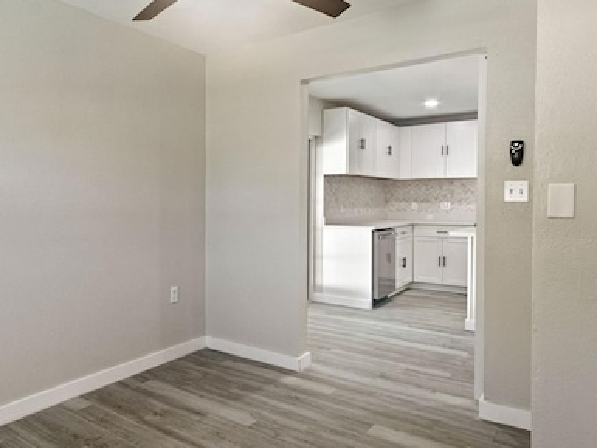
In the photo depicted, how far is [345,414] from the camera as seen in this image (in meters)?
2.73

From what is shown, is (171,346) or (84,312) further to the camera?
(171,346)

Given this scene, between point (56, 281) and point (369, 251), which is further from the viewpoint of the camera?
point (369, 251)

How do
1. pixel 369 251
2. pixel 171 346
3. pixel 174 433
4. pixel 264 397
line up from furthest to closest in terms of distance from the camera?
pixel 369 251 > pixel 171 346 > pixel 264 397 > pixel 174 433

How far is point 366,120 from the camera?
227 inches

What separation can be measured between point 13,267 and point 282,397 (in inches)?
70.0

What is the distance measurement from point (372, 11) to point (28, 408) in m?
3.19

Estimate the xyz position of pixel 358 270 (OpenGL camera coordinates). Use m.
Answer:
(0.67, -0.52, -5.29)

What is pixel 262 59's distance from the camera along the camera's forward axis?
134 inches

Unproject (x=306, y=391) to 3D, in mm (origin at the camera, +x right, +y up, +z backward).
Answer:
(38, -1082, -3022)

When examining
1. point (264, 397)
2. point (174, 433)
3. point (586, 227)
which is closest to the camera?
point (586, 227)

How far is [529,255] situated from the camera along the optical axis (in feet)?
8.38

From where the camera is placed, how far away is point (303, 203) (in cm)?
336

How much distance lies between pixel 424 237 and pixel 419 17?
3.97m

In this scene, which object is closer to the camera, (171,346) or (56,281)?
(56,281)

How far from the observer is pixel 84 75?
2765 millimetres

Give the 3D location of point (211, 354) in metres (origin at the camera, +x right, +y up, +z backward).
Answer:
(-0.70, -1.03, -3.64)

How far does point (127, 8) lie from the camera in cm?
273

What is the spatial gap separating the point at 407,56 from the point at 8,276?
2684mm

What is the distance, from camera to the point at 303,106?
3.32 metres

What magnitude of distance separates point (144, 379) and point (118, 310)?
1.66 ft

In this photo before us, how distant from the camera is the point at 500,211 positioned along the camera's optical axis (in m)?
2.62

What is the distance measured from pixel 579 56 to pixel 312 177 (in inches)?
151
